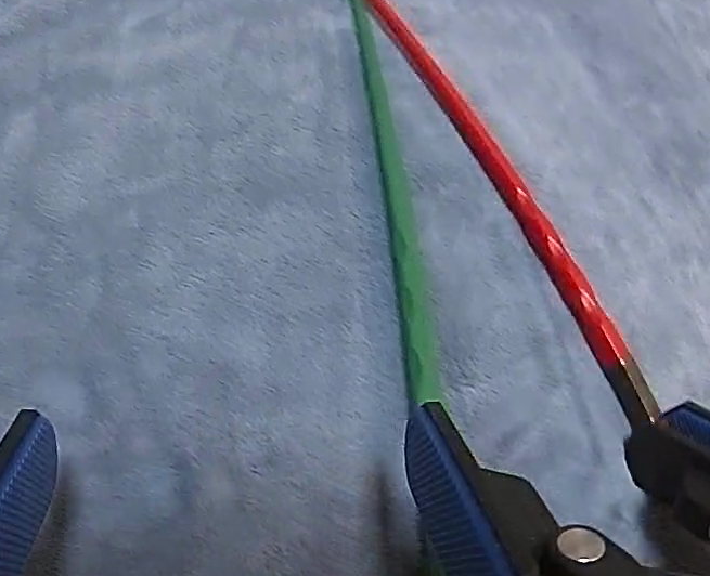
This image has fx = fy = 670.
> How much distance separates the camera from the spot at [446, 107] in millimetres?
218 millimeters.
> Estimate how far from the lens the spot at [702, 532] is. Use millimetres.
137 millimeters.
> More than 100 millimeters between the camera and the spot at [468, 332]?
Yep.
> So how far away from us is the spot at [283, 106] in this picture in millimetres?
207 millimeters.
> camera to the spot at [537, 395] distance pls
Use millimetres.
168 millimeters.
